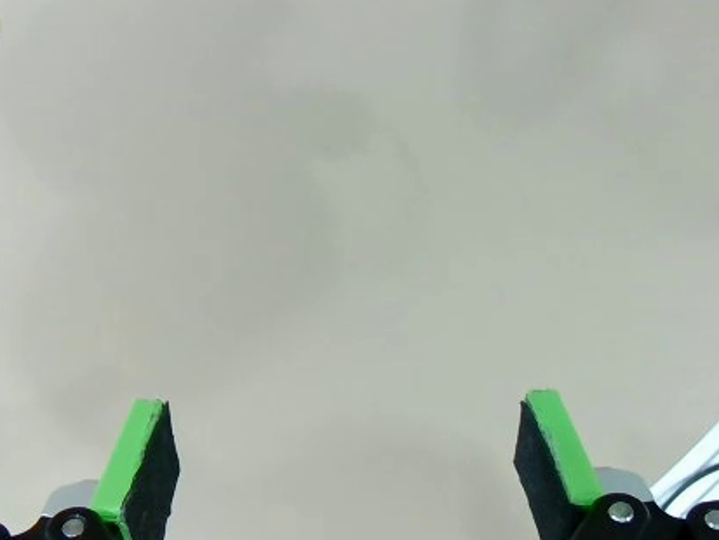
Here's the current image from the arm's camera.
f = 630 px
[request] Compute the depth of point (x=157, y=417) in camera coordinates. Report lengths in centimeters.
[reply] 12.5 centimeters, roughly.
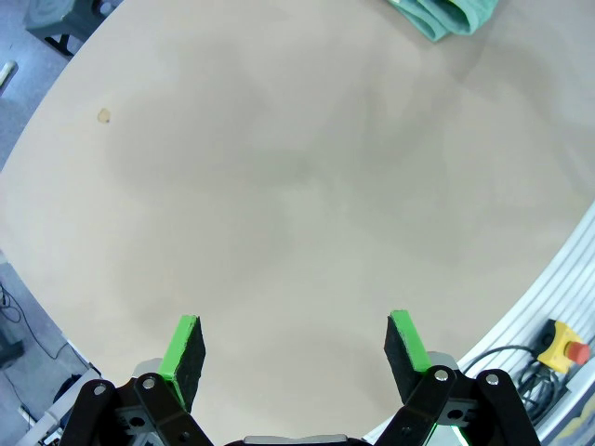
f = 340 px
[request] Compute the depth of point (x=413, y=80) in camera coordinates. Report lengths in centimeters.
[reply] 31.2 centimeters, roughly.
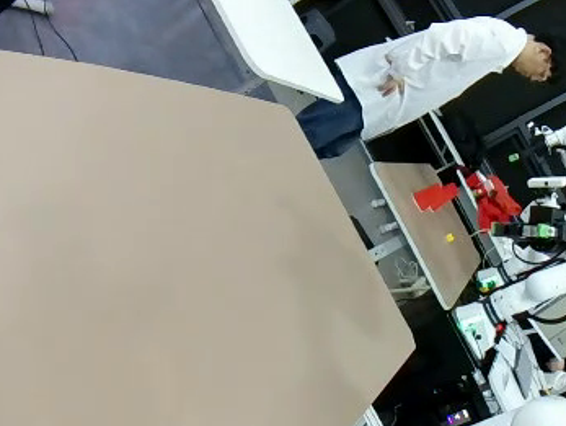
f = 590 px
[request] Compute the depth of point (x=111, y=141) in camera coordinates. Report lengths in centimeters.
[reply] 69.2 centimeters, roughly.
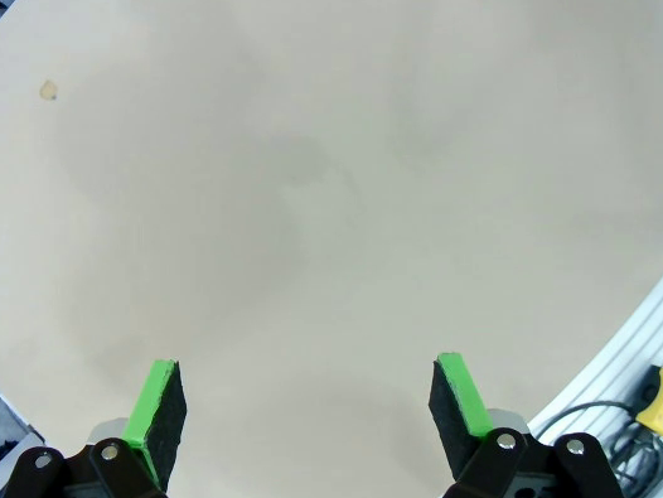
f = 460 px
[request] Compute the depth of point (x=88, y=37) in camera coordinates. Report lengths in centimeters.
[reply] 30.3 centimeters, roughly.
